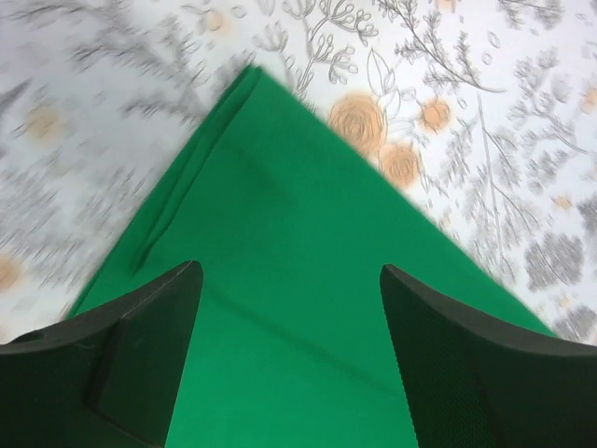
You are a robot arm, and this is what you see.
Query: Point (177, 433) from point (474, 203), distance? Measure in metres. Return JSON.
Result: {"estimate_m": 0.260}
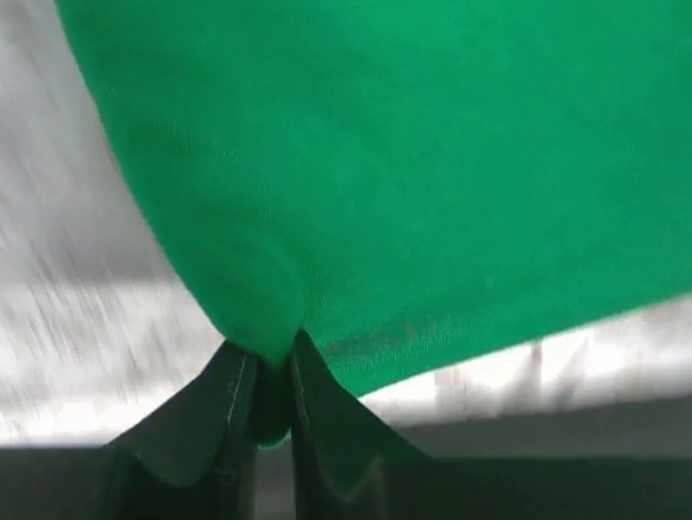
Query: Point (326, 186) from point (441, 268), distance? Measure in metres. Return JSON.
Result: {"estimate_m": 0.034}
